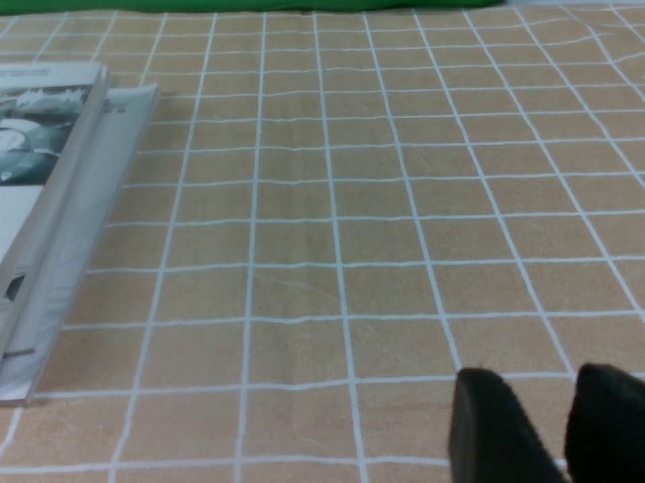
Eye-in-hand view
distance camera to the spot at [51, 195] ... 34.6cm
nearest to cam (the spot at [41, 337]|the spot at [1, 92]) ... the spot at [41, 337]
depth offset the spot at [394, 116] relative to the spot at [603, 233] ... 11.4cm
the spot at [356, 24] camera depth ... 64.0cm
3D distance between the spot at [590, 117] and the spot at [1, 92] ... 44.6cm
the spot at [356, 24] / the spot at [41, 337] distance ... 46.7cm
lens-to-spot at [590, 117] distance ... 48.7cm
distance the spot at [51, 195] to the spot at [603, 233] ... 32.8cm
